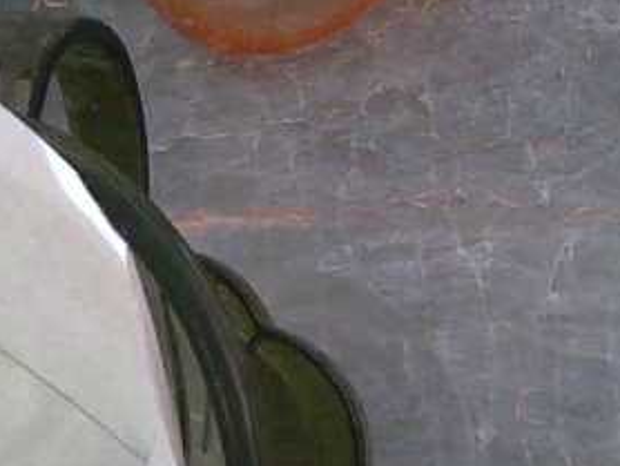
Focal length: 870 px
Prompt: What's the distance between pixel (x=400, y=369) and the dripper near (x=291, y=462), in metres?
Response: The actual distance between pixel (x=400, y=369) and the dripper near (x=291, y=462) is close to 0.115m.

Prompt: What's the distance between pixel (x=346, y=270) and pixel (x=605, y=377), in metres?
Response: The actual distance between pixel (x=346, y=270) and pixel (x=605, y=377) is close to 0.085m.

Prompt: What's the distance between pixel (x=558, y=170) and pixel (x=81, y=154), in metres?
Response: The actual distance between pixel (x=558, y=170) and pixel (x=81, y=154) is close to 0.198m.

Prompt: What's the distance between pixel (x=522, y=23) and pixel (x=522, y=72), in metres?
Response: The actual distance between pixel (x=522, y=23) and pixel (x=522, y=72) is close to 0.016m.

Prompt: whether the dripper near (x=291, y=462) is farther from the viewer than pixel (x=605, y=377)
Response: no

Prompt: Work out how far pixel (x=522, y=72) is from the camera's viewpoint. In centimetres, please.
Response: The estimated depth of pixel (x=522, y=72) from the camera is 27.9cm.

